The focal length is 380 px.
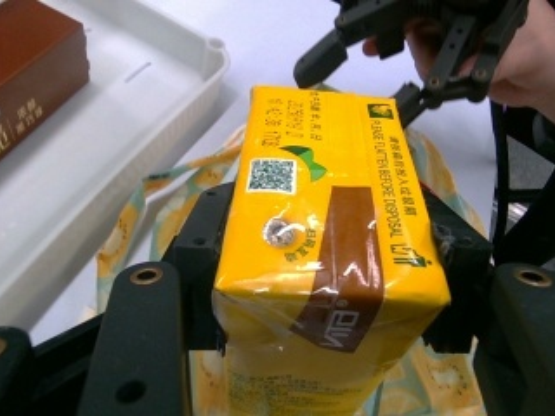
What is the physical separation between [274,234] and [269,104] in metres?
0.040

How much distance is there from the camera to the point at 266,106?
0.096 metres

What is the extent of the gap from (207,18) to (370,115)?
1.185 feet

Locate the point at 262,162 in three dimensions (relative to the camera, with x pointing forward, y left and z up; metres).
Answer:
(0.084, 0.003, 0.010)

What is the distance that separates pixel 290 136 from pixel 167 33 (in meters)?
0.294

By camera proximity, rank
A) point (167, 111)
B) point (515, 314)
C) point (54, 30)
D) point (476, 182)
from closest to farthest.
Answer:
point (515, 314), point (54, 30), point (167, 111), point (476, 182)

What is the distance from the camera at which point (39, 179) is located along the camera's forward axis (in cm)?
25.2

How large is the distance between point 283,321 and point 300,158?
0.036 meters

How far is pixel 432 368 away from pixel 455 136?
287 millimetres

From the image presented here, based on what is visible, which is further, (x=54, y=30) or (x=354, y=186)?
(x=54, y=30)

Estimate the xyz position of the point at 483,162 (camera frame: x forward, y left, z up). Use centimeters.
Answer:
(40.8, -22.3, 5.0)

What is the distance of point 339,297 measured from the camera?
0.217ft

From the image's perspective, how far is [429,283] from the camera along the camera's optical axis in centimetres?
6.9

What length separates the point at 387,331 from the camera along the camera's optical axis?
74 mm

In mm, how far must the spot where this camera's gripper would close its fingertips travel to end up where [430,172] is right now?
204

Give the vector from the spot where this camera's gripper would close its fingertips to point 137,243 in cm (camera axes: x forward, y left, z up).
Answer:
(13.6, 10.1, -2.2)

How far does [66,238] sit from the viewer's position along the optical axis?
0.212 metres

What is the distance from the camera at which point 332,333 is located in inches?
2.93

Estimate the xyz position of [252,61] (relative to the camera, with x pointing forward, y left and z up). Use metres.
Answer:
(0.381, 0.026, 0.149)

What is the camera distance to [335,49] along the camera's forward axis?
0.773ft

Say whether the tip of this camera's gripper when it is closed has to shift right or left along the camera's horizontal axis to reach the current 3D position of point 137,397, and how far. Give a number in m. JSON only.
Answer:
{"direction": "left", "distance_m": 0.028}

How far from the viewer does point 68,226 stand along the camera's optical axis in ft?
0.680

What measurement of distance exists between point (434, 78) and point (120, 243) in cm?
19.9

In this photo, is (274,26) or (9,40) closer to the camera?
(9,40)

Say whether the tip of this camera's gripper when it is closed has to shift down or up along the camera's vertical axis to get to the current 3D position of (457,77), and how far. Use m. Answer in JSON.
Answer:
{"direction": "up", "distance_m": 0.072}

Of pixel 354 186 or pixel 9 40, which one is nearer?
pixel 354 186

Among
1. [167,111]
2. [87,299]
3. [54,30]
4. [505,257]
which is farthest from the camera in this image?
[505,257]
